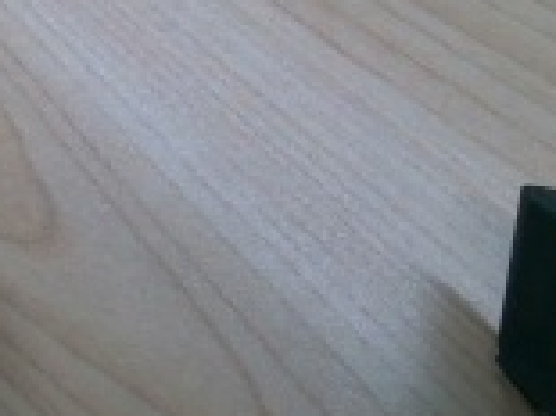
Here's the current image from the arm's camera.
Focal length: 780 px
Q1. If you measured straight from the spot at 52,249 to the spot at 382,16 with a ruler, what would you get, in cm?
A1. About 6.8cm.

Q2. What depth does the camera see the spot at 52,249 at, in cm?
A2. About 10.6cm.

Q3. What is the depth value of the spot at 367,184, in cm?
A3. About 11.9cm.

